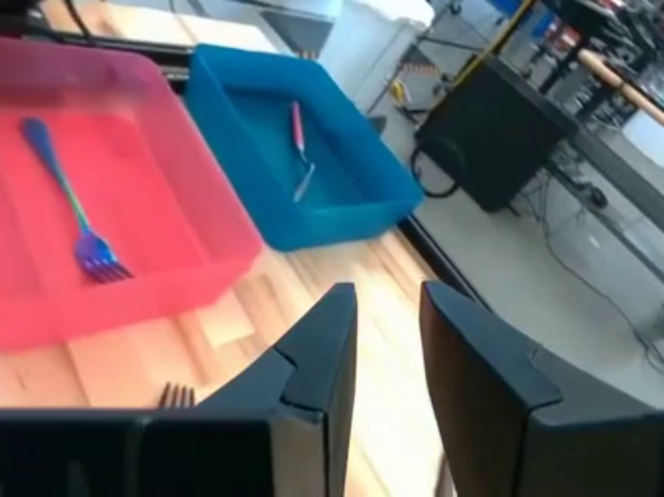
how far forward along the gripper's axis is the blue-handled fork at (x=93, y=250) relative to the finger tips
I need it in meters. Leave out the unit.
0.259
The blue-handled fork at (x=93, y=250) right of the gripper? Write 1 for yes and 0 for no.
0
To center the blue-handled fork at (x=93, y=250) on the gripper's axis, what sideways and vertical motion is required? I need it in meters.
0.200 left, then 0.109 down
